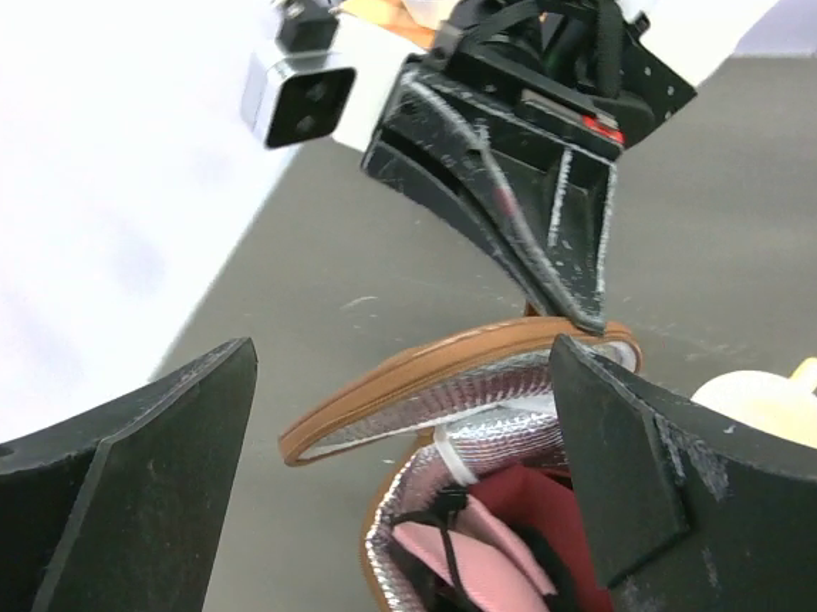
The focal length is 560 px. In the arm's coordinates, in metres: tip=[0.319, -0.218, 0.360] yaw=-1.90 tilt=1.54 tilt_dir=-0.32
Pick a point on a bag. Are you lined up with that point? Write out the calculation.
Bag: pixel (472, 392)
Going straight down, the gripper lands at: (506, 551)
Gap right in the picture ~ 0.008 m, after correcting for the viewing angle (in raw pixels, the point is left of the landing spot)
Gap up in the picture ~ 0.026 m
Picture right, in the arm's axes = (cos(yaw), sin(yaw)) = (cos(-1.90), sin(-1.90)) = (-0.323, -0.946)
Picture up, in the arm's axes = (-sin(yaw), cos(yaw)) = (0.946, -0.323)
Move = gap right * picture right + gap up * picture up = 0.008 * (-0.323, -0.946) + 0.026 * (0.946, -0.323) = (0.022, -0.016) m
Target = tip + move = (0.319, -0.218) + (0.022, -0.016) = (0.341, -0.234) m
Length of the move = sqrt(0.022**2 + (-0.016)**2) = 0.027 m
Lined up (within 0.02 m)? 0.027 >= 0.02, so no
